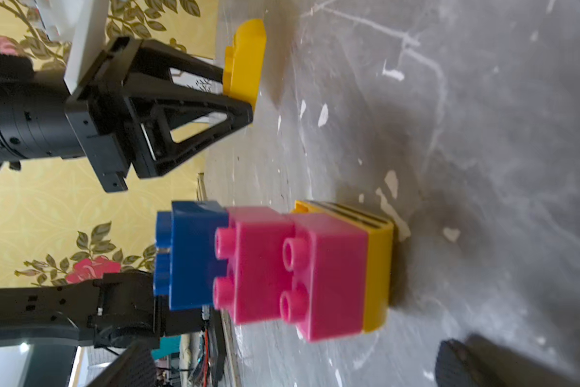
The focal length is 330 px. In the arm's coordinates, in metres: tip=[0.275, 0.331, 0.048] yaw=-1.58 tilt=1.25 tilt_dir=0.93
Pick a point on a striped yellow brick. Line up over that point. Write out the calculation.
Striped yellow brick: at (376, 271)
Where the gripper would land: (407, 340)
Offset right in the picture ≈ 0.001 m
Offset up in the picture ≈ 0.022 m
Picture right, in the arm's axes = (cos(yaw), sin(yaw)) = (cos(-1.58), sin(-1.58)) = (-0.009, -1.000)
Picture up, in the arm's axes = (-sin(yaw), cos(yaw)) = (1.000, -0.009)
Move = offset right × picture right + offset up × picture up = 0.001 × (-0.009, -1.000) + 0.022 × (1.000, -0.009) = (0.022, -0.001) m
Goal = tip + move = (0.275, 0.331) + (0.022, -0.001) = (0.297, 0.330) m
Distance to move = √(0.022² + (-0.001)²) = 0.022 m
Lined up before the move (within 0.02 m)? 0.022 ≥ 0.02, so no
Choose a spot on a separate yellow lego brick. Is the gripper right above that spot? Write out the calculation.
Separate yellow lego brick: at (243, 65)
Where the gripper would land: (407, 340)
Offset right in the picture ≈ -0.100 m
Offset up in the picture ≈ 0.126 m
Picture right, in the arm's axes = (cos(yaw), sin(yaw)) = (cos(-1.58), sin(-1.58)) = (-0.009, -1.000)
Picture up, in the arm's axes = (-sin(yaw), cos(yaw)) = (1.000, -0.009)
Move = offset right × picture right + offset up × picture up = -0.100 × (-0.009, -1.000) + 0.126 × (1.000, -0.009) = (0.127, 0.099) m
Goal = tip + move = (0.275, 0.331) + (0.127, 0.099) = (0.402, 0.430) m
Distance to move = √(0.127² + 0.099²) = 0.161 m
Lined up (within 0.02 m)? 0.161 ≥ 0.02, so no
